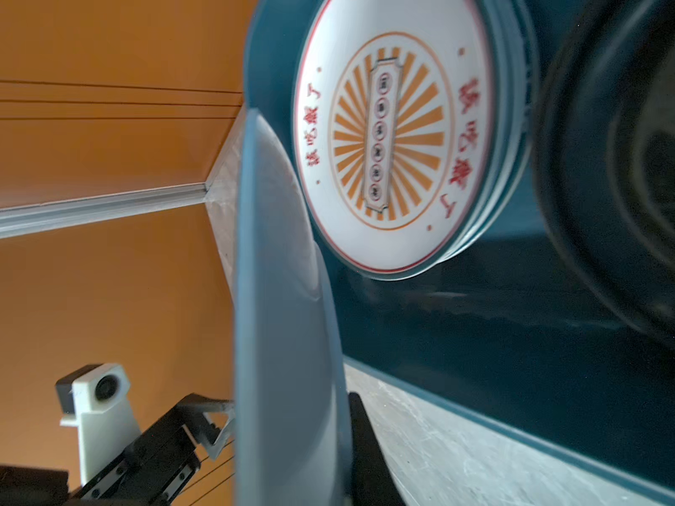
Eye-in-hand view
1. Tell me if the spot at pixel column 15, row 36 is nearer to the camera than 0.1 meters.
no
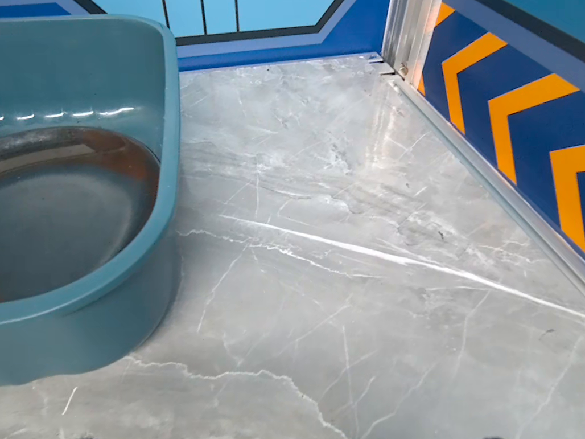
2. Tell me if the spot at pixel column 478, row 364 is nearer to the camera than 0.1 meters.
no
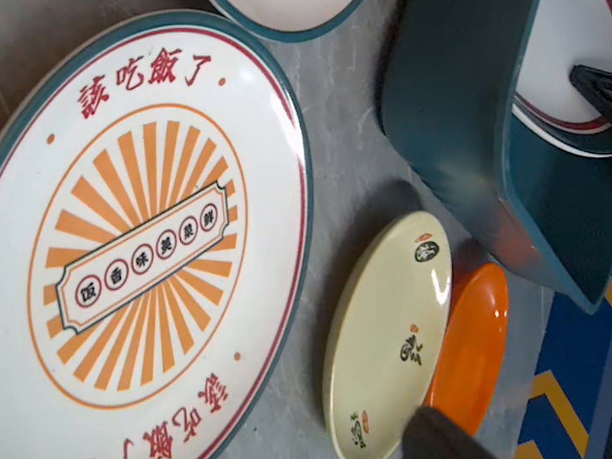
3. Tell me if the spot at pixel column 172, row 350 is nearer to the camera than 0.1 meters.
no
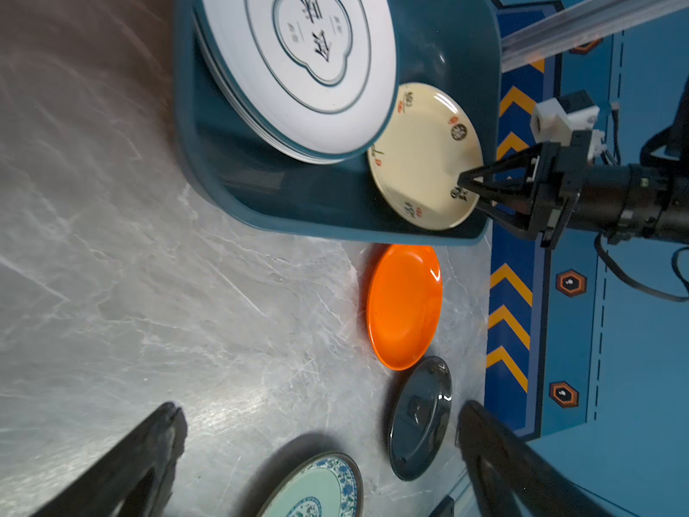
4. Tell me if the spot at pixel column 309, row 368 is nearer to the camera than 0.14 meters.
no
